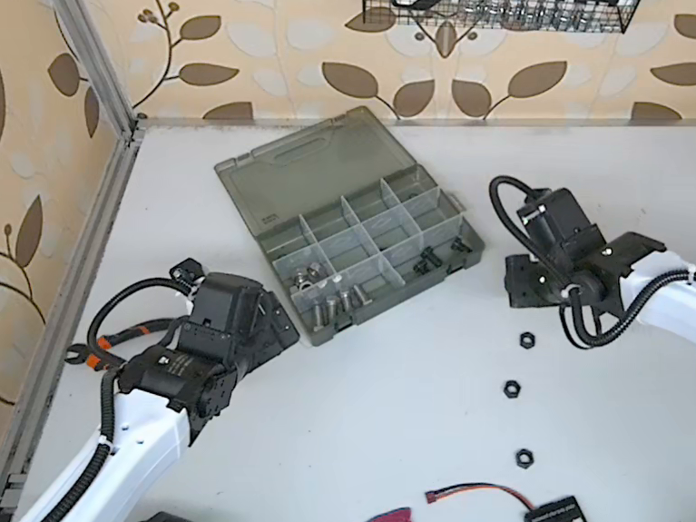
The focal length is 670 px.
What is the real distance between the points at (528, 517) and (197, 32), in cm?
88.1
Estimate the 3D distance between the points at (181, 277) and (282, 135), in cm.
51.3
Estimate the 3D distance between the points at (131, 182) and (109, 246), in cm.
12.9
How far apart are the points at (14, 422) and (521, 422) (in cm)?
70.5
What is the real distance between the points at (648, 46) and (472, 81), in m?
0.30
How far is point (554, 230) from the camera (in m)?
0.71
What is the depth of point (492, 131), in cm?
123.2
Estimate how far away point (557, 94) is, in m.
1.22
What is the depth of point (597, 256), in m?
0.67
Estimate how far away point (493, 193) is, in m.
0.74
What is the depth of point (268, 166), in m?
1.18
